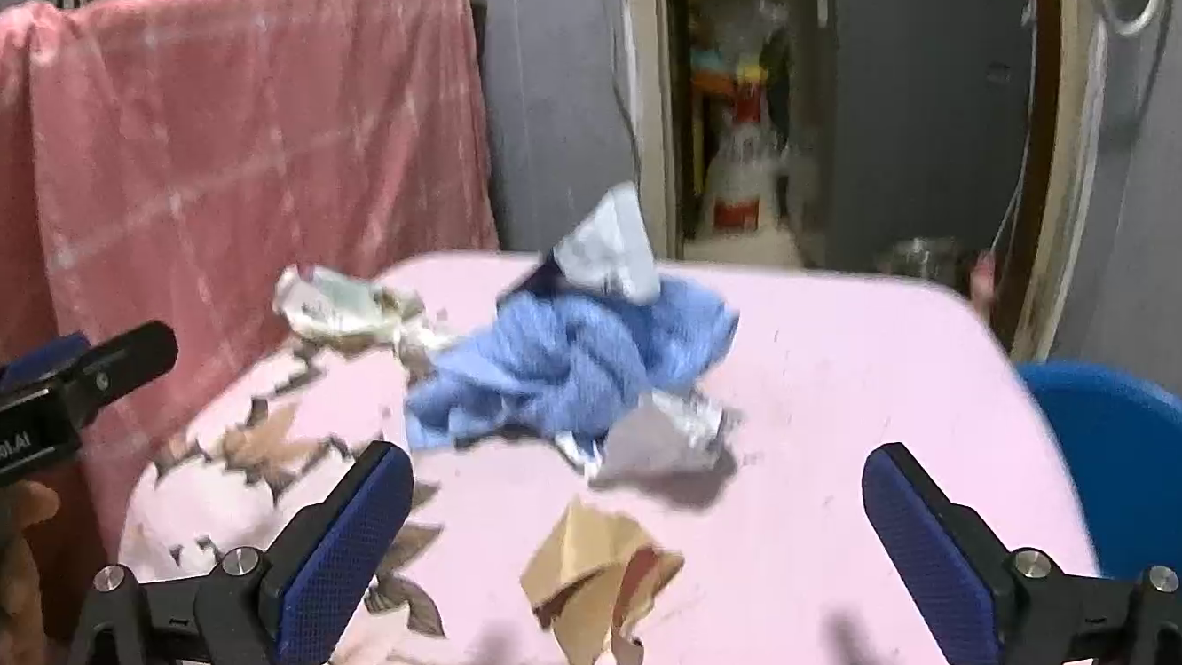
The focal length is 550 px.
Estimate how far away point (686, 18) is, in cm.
141.4
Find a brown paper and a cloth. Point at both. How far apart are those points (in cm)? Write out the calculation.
Brown paper: pixel (594, 574), depth ≈ 15.0 cm
Cloth: pixel (565, 362), depth ≈ 22.0 cm
Difference across the image ≈ 5.9 cm
Depth difference = 22.0 - 15.0 = 7.0 cm
Total distance = √(difference across the image² + depth difference²) = √(5.9² + 7.0²) = 9.2 cm
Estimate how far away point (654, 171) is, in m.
0.800
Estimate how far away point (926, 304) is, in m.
0.324
